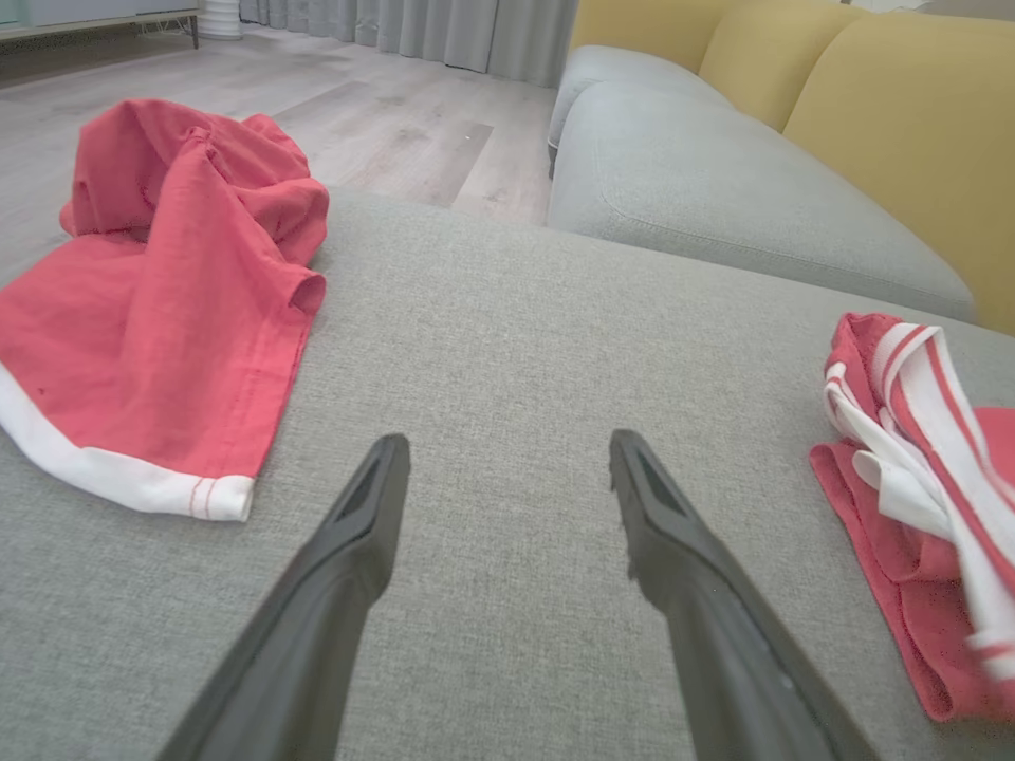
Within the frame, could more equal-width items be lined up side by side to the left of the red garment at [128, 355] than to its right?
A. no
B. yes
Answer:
A. no
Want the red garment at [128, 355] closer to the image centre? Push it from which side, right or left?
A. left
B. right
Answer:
A. left
